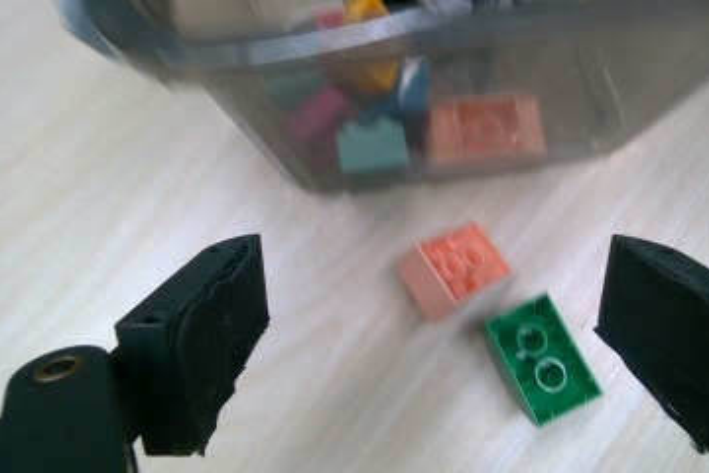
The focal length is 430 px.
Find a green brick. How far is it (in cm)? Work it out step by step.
Location: (532, 347)
Edge pixels: (505, 379), (574, 341)
Size in pixels = sqrt((574 - 505)^2 + (379 - 341)^2) = 79 px
True size: about 3.4 cm
Depth = focal length * true size / size in pixels = 430 * 3.4 / 79 = 18.5 cm
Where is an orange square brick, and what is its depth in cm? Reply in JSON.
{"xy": [453, 265], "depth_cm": 19.8}
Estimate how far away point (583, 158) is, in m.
0.234
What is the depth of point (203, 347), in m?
0.072
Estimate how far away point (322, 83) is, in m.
0.126
